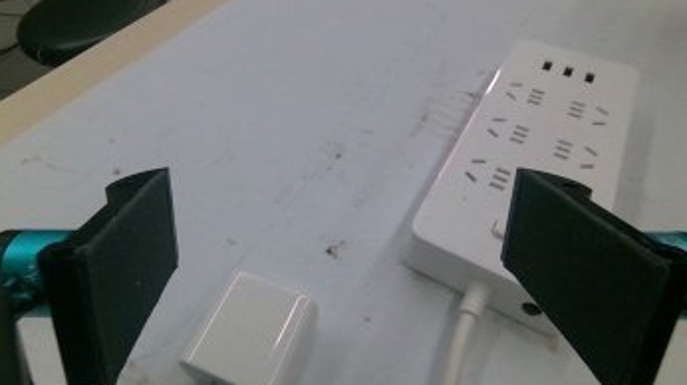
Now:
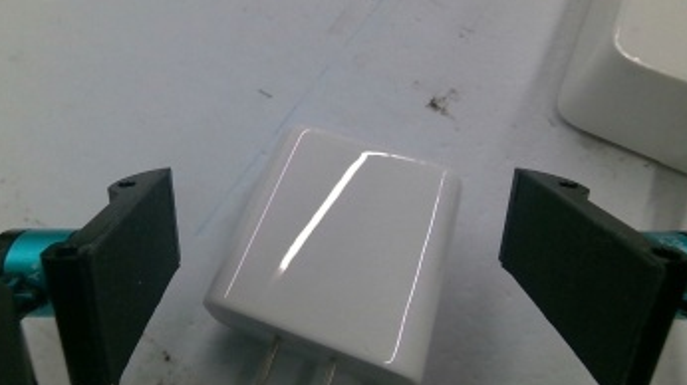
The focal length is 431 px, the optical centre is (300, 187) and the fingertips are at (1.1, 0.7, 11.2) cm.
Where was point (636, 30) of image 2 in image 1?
[426, 217]
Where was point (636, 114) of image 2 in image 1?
[433, 263]
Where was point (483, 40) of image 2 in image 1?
[368, 208]
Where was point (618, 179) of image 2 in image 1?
[430, 300]
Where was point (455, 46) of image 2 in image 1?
[350, 212]
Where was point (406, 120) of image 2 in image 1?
[310, 260]
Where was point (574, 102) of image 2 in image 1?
[406, 253]
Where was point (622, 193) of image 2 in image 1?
[430, 309]
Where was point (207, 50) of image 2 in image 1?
[200, 213]
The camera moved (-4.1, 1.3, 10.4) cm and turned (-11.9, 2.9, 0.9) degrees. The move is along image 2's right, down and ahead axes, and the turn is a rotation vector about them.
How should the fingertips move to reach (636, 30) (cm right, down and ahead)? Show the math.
Same point in image 1: (426, 217)
Lens distortion: small
With the camera's turn undone = (426, 217) rotated by (11.9, -2.9, -0.9) degrees = (403, 125)
Parallax in x = 403 - 636 = -233 px
Pixels from centre = 403 - 300 = 103 px
Depth = (focal length * move right - pixels from centre * move ahead) / parallax = (431 * (-4.1) - 103 * 10.4) / (-233) = (-1767.1 - 1071.2) / (-233) = -2838.3 / (-233) = 12.2 cm
Right of the camera = (x - centre x) * depth / focal length = (636 - 300) * 12.2 / 431 = 9.5 cm
Down from the camera = (y - centre y) * depth / focal length = (30 - 187) * 12.2 / 431 = -4.4 cm
Offset = (right, down, depth) - fingertips = (9.5, -4.4, 12.2) - (1.1, 0.7, 11.2) = (8.4, -5.1, 1.0) cm
If I closed now, would that point be between the fingertips? no
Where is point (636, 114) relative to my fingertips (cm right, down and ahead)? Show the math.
Same point in image 1: (433, 263)
Lens distortion: small
With the camera's turn undone = (433, 263) rotated by (11.9, -2.9, -0.9) degrees = (408, 170)
Parallax in x = 408 - 636 = -228 px
Pixels from centre = 408 - 300 = 108 px
Depth = (focal length * move right - pixels from centre * move ahead) / parallax = (431 * (-4.1) - 108 * 10.4) / (-228) = (-1767.1 - 1123.2) / (-228) = -2890.3 / (-228) = 12.7 cm
Right of the camera = (x - centre x) * depth / focal length = (636 - 300) * 12.7 / 431 = 9.9 cm
Down from the camera = (y - centre y) * depth / focal length = (114 - 187) * 12.7 / 431 = -2.2 cm
Offset = (right, down, depth) - fingertips = (9.9, -2.2, 12.7) - (1.1, 0.7, 11.2) = (8.8, -2.9, 1.5) cm
If I closed now, would that point be between the fingertips? no
